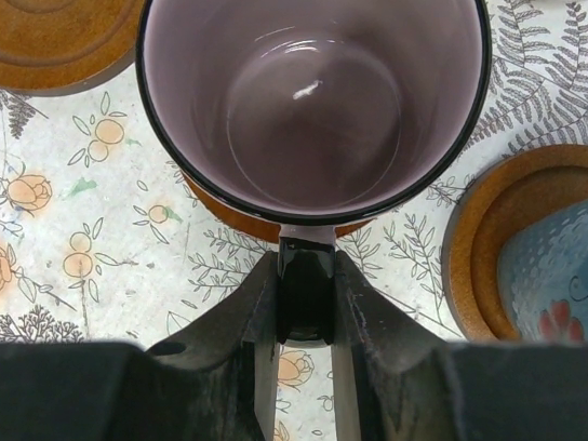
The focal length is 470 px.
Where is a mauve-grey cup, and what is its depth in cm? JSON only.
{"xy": [315, 42], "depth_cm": 16.1}
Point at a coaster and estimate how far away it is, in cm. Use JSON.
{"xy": [550, 177], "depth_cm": 20.9}
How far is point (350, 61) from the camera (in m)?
0.161
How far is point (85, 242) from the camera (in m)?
0.207
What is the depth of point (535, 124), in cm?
22.0
